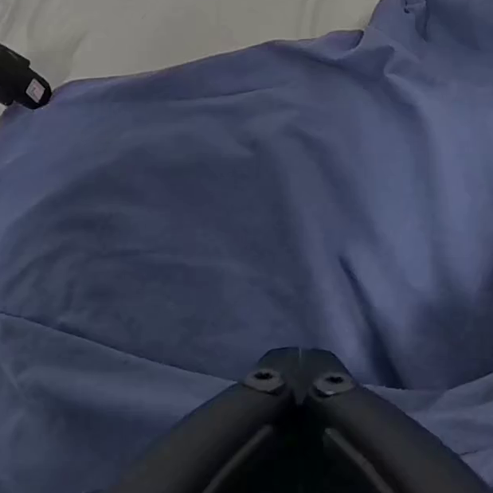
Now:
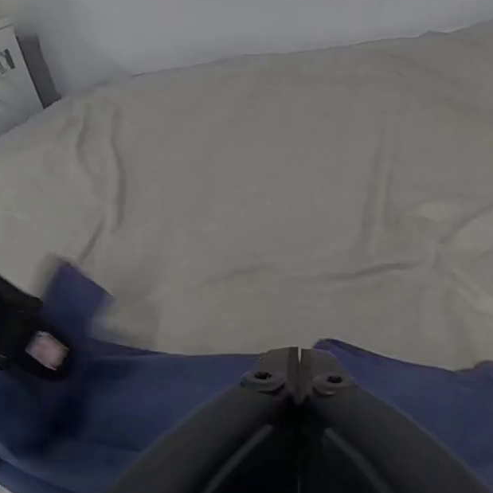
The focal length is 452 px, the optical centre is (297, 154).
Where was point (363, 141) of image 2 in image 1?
out of view
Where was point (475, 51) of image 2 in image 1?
out of view
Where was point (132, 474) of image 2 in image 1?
on the gripper
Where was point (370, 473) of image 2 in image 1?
on the gripper
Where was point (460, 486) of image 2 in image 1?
on the gripper
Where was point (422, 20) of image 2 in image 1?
out of view
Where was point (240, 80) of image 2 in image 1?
out of view
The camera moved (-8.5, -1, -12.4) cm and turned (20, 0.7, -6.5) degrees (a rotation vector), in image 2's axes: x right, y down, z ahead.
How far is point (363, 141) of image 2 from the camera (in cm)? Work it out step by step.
Same point in image 1: out of view, so can't triangulate
Depth by eye ≈ 59.5 cm
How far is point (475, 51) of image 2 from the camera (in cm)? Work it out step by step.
Same point in image 1: out of view, so can't triangulate
Depth by eye ≈ 83.1 cm
